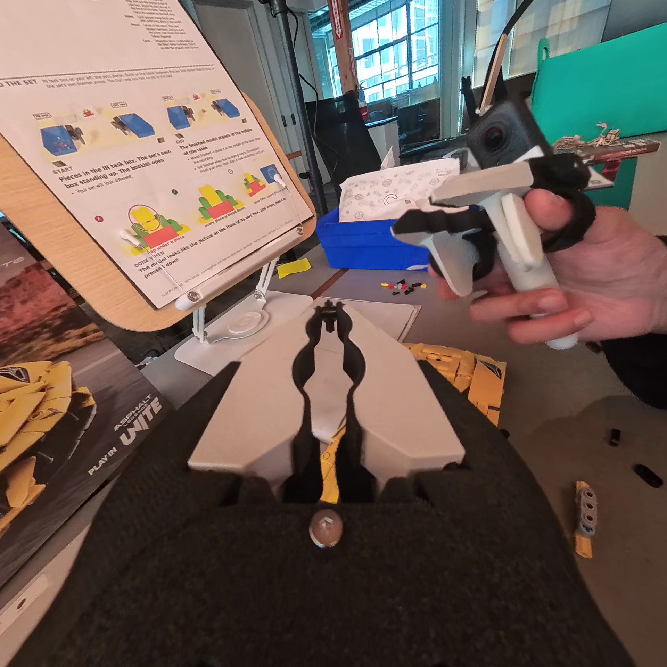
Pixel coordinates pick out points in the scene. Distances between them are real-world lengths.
Pixel (557, 359) and pixel (158, 116) sit about 53.1 centimetres from each other.
Measured from the camera, pixel (158, 116) is 33.1 centimetres away.
Of the pair pixel (557, 359) and pixel (349, 136), the one farther out is pixel (349, 136).
Pixel (494, 132) sits 23.0 centimetres from the camera.
The distance from the camera to pixel (637, 184) minus the distance to pixel (146, 60) comes out to 27.7 centimetres.
